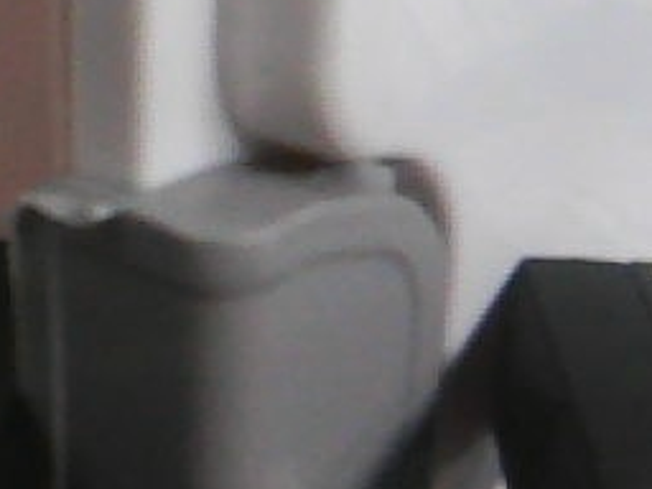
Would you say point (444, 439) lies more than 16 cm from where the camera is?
no
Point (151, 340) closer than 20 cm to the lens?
yes
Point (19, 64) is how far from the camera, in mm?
93 mm
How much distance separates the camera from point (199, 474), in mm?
94 mm
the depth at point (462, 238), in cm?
11.6 cm
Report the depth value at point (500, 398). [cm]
11.5 cm
